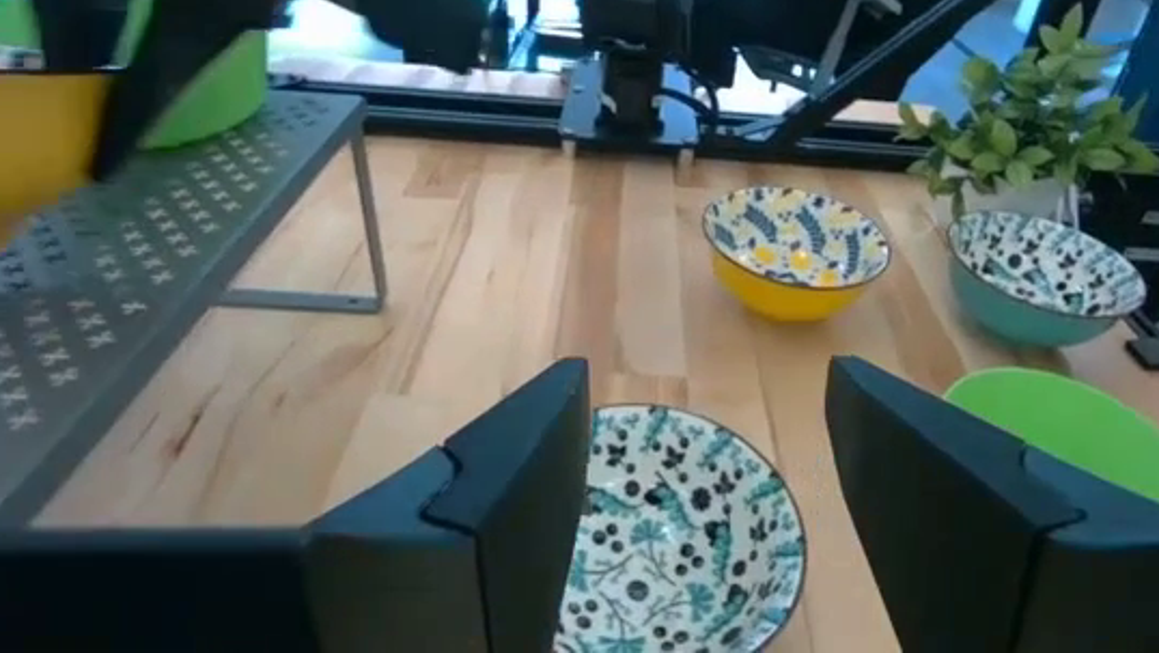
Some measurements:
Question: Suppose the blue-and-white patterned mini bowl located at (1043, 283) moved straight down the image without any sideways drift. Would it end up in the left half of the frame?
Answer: No.

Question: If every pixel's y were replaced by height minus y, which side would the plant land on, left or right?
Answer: Right.

